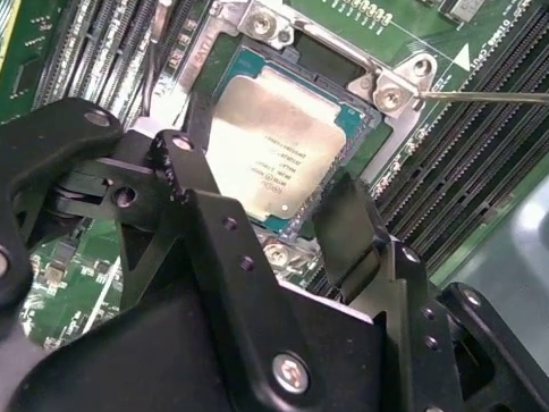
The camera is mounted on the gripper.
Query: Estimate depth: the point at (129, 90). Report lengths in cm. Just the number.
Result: 14.4
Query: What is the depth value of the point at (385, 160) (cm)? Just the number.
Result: 16.1
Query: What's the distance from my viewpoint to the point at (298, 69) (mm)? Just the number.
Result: 140
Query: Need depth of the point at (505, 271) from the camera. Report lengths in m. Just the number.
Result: 0.169
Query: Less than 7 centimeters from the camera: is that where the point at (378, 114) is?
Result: No.
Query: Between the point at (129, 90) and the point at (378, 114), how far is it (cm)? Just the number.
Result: 8.2
